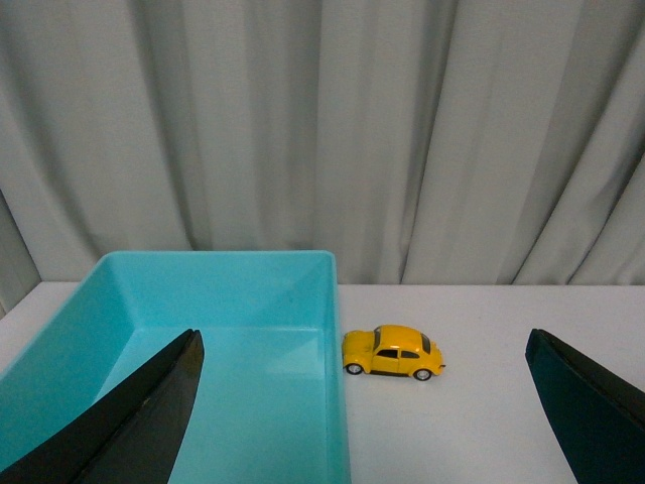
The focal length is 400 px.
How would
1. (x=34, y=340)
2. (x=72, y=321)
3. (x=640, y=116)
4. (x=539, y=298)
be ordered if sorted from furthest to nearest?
1. (x=539, y=298)
2. (x=640, y=116)
3. (x=72, y=321)
4. (x=34, y=340)

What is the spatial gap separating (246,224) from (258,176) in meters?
0.064

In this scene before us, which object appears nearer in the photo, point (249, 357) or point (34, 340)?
point (34, 340)

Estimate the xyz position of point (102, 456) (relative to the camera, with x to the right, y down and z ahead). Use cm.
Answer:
(-3.4, 3.3, 6.2)

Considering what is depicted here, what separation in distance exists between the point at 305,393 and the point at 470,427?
157mm

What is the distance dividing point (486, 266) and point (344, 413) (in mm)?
362

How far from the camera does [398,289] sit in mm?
545

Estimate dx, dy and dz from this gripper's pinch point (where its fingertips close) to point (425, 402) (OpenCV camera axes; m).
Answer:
(0.092, 0.130, 0.290)

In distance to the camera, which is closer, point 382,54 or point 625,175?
point 382,54

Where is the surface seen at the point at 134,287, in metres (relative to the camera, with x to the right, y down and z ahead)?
(-0.208, 0.044, 0.443)

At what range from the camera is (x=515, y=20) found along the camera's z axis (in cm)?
36.0

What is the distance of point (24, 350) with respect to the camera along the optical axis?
0.305 m

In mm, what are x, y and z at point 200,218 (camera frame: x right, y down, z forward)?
(-152, -37, 499)

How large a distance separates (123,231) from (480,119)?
1.439 feet

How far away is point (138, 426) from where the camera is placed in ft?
0.234

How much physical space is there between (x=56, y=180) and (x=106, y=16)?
0.672 feet

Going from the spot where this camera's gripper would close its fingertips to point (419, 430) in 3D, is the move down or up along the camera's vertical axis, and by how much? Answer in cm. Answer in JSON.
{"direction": "down", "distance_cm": 14.6}

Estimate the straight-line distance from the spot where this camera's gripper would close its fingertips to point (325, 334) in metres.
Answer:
0.365

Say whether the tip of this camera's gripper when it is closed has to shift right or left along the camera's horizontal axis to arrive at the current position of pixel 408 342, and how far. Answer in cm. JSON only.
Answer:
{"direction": "right", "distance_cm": 7.7}

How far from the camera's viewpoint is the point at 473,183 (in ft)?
1.491

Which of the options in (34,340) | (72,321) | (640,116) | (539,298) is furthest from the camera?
(539,298)

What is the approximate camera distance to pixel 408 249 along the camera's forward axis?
517 mm

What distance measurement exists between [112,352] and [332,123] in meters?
0.329

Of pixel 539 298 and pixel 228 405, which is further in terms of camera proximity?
pixel 539 298

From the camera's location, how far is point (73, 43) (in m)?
0.387

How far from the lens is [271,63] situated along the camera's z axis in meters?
0.390

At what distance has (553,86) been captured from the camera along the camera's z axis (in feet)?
1.297
